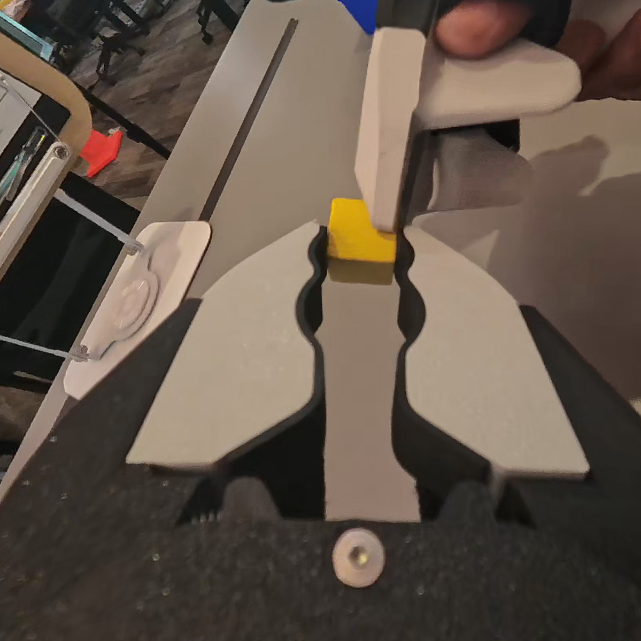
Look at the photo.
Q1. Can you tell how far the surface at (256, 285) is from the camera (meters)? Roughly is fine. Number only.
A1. 0.10

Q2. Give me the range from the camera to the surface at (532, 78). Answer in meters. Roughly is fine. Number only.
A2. 0.11

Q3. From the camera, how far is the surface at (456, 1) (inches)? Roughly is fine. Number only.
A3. 4

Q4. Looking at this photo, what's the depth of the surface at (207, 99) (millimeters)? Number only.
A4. 655

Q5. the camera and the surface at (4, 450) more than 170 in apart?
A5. no

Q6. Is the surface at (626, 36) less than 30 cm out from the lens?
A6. yes

